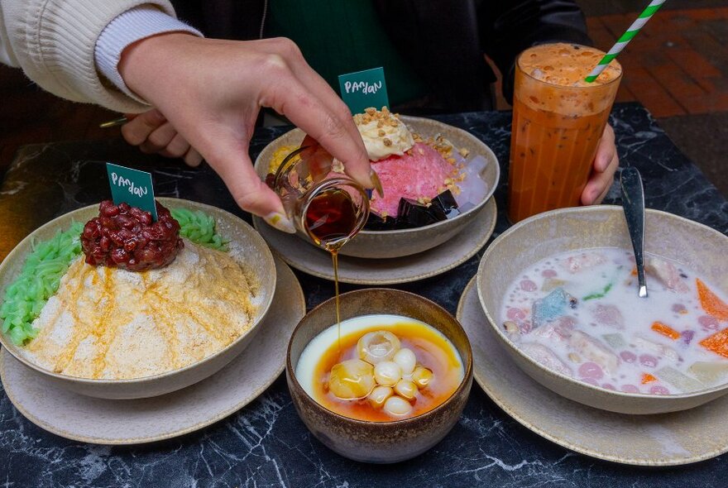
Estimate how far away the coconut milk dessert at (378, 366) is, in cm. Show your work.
Edges: (295, 369), (464, 370)
True size parallel to the image plane: about 11.2 cm
Size in the image = sqrt((464 - 295)^2 + (370 - 369)^2) = 169 px
Focal length: about 900 px
Depth = focal length * true size / size in the image = 900 * 11.2 / 169 = 59.6 cm
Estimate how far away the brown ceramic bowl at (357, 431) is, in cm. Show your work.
Edges: (286, 375), (473, 375)
True size parallel to the image plane: about 11.5 cm
Size in the image = 473 - 286 = 187 px
Depth = focal length * true size / size in the image = 900 * 11.5 / 187 = 55.3 cm
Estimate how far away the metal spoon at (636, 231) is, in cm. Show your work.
Edges: (631, 166), (639, 296)
True size parallel to the image plane: about 10.3 cm
Size in the image = sqrt((639 - 631)^2 + (296 - 166)^2) = 130 px
Depth = focal length * true size / size in the image = 900 * 10.3 / 130 = 71.3 cm
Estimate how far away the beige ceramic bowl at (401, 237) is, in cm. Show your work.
Edges: (258, 175), (487, 145)
True size parallel to the image plane: about 18.5 cm
Size in the image = sqrt((487 - 258)^2 + (175 - 145)^2) = 231 px
Depth = focal length * true size / size in the image = 900 * 18.5 / 231 = 72.1 cm
